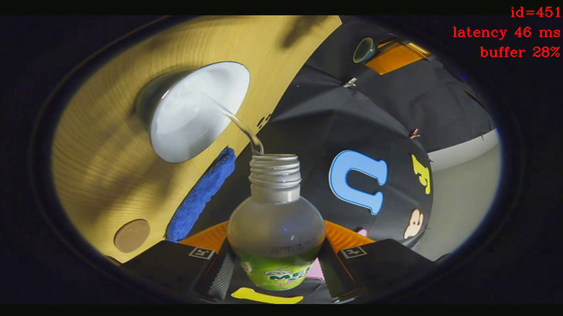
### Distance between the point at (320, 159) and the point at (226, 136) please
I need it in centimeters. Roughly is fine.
40

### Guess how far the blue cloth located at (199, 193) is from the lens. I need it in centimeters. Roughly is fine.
26

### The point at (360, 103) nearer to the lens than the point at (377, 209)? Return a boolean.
false

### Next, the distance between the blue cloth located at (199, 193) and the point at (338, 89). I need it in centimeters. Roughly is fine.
73

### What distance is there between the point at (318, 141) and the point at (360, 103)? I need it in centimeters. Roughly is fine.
32

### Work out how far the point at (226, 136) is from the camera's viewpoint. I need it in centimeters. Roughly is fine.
30

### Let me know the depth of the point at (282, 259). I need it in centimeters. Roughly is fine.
7

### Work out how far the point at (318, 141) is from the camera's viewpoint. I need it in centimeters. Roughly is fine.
64

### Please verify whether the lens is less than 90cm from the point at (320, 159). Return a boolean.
true

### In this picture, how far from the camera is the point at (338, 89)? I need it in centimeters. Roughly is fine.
58

